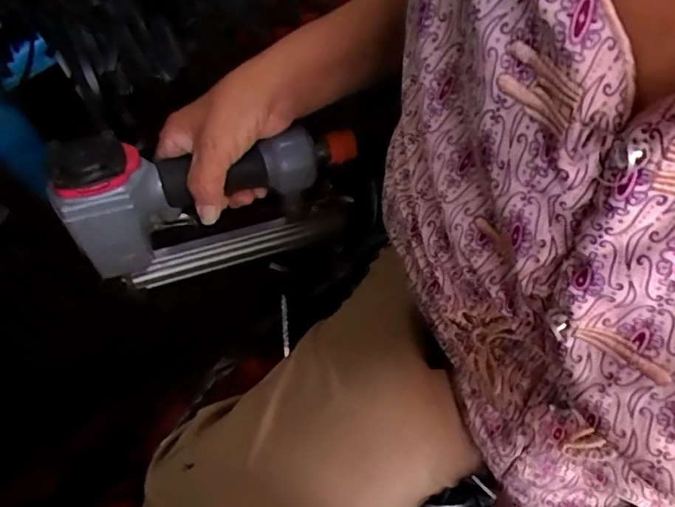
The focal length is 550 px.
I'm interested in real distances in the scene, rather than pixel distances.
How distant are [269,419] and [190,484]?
6.1 cm

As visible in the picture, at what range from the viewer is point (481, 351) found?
11.63 inches

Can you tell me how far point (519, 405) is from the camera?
0.29 metres

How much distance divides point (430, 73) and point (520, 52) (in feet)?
0.21

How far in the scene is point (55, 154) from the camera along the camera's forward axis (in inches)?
14.71

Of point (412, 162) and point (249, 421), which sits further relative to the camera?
point (249, 421)

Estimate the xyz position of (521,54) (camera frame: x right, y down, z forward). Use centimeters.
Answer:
(6.5, -7.1, 19.5)

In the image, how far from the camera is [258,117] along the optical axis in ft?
1.31

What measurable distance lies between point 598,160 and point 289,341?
27.41 inches

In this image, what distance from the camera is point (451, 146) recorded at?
0.26 m

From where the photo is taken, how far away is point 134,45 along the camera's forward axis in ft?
1.55

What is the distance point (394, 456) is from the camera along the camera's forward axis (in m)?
0.37

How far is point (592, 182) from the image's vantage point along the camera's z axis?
184 mm

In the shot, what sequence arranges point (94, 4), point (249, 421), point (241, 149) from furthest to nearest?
point (94, 4)
point (241, 149)
point (249, 421)

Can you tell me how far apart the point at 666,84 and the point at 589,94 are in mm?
22

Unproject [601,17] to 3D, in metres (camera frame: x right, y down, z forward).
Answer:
(0.081, -0.072, 0.168)

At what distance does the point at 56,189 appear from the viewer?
1.207ft

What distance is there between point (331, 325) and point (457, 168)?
0.21 metres

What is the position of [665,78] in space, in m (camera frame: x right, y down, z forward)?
(0.100, -0.053, 0.168)

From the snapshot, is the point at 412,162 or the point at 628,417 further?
the point at 412,162

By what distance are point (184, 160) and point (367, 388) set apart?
225mm

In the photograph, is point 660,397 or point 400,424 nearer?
point 660,397

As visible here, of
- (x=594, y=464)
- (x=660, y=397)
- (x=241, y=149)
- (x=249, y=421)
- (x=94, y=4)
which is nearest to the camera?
(x=660, y=397)
